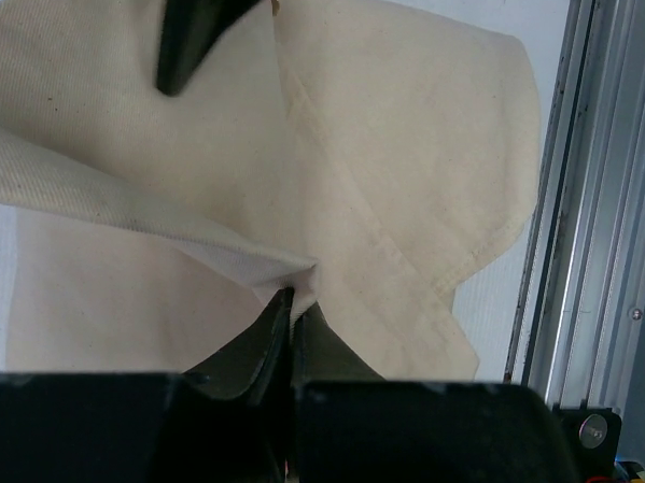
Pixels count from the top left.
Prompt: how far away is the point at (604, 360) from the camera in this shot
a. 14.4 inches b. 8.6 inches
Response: a. 14.4 inches

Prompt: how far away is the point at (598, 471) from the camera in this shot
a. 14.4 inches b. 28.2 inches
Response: a. 14.4 inches

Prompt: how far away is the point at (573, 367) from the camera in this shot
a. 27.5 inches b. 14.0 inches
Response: b. 14.0 inches

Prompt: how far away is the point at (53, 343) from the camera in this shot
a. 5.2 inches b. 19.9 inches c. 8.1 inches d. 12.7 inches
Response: c. 8.1 inches

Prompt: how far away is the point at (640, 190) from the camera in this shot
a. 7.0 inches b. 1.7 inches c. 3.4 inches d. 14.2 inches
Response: d. 14.2 inches

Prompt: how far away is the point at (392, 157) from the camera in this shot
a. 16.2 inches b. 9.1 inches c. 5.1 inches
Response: b. 9.1 inches

